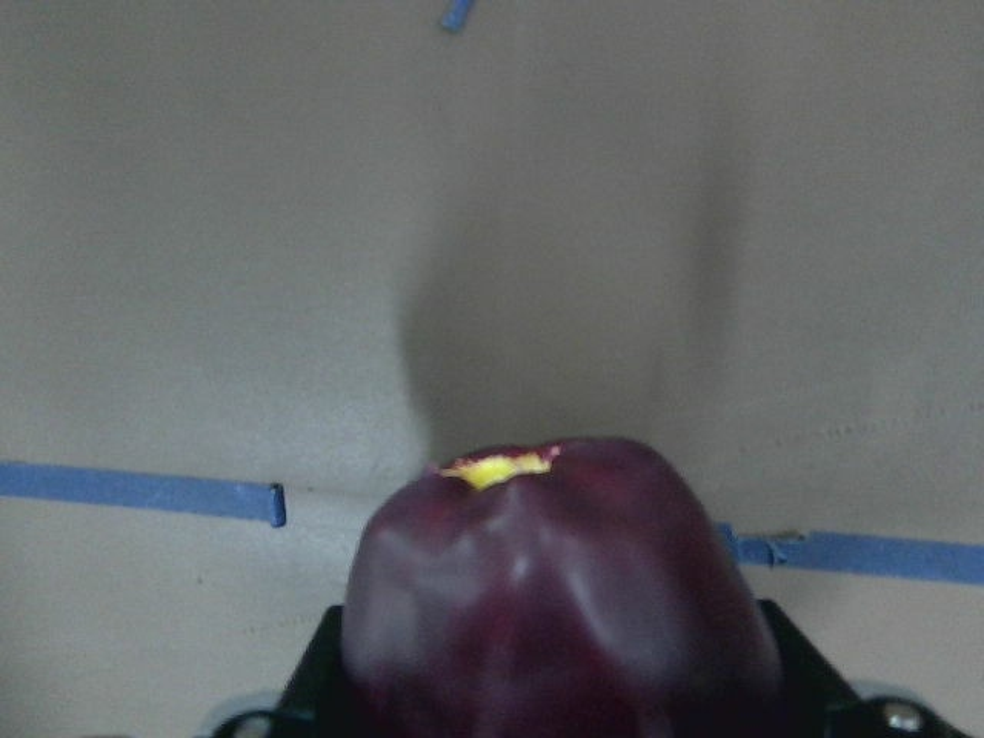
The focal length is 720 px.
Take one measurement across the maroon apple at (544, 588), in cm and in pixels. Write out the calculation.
Physical size ≈ 7.8 cm
Edges: (348, 588), (746, 588)
Apparent size = 746 − 348 = 398 px
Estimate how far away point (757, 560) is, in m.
0.153
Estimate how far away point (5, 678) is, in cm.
20.0
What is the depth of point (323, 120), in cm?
13.2
